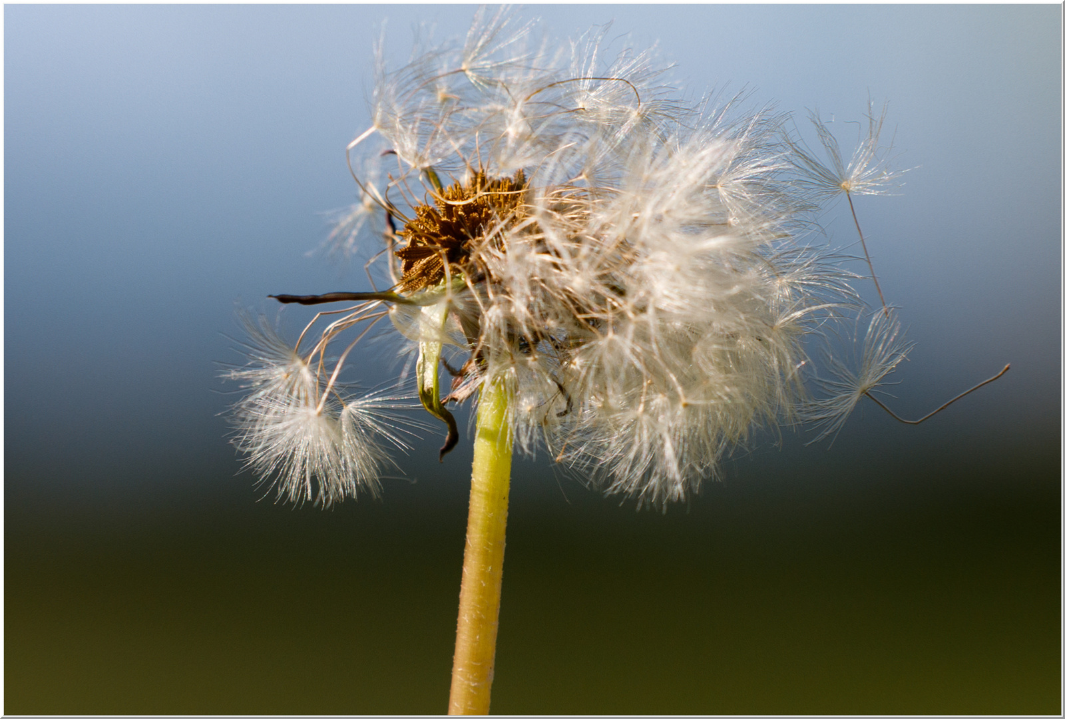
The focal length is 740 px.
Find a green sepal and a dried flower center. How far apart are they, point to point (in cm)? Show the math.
Green sepal: pixel (434, 383), depth ≈ 5.5 cm
Dried flower center: pixel (458, 228), depth ≈ 5.6 cm
Gap across the image ≈ 1.2 cm
Depth gap = 5.6 - 5.5 = 0.1 cm
Straight-line distance = sqrt(gap across the image^2 + depth gap^2) = sqrt(1.2^2 + 0.1^2) = 1.2 cm
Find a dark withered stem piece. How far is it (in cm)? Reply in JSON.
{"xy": [342, 297], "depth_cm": 5.2}
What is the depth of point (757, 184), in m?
0.061
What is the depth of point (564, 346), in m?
0.056
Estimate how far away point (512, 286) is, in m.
0.053
